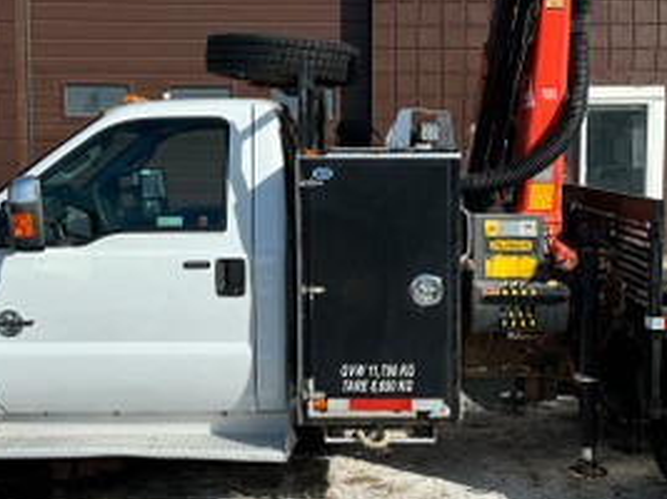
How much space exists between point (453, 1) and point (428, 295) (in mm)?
5660

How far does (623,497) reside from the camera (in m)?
5.57

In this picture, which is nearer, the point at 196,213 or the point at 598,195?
the point at 196,213

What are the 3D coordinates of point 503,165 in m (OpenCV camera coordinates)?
(1.04, -0.51, 6.18)

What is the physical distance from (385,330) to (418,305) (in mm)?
202

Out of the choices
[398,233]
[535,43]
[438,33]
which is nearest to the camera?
[398,233]

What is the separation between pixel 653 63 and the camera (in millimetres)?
9871

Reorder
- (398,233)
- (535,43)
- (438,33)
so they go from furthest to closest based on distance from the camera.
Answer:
(438,33) > (535,43) > (398,233)

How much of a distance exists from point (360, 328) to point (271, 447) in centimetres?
74

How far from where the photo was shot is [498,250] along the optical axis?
17.1ft

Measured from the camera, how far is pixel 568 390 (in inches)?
226

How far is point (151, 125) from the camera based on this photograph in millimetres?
5209

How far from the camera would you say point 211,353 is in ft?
16.8

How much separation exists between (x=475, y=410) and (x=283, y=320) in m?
2.94

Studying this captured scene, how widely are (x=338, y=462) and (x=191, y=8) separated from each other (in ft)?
18.8

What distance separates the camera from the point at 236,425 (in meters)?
5.19

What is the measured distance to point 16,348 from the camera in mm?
5154

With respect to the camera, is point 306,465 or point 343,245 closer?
point 343,245

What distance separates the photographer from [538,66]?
5.94 m

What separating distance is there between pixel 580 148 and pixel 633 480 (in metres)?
4.82

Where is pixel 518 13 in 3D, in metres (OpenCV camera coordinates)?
(1.11, -1.41, 6.06)

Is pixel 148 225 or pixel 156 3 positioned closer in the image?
pixel 148 225

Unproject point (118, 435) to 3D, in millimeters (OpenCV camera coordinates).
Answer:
(-1079, 939, 5151)
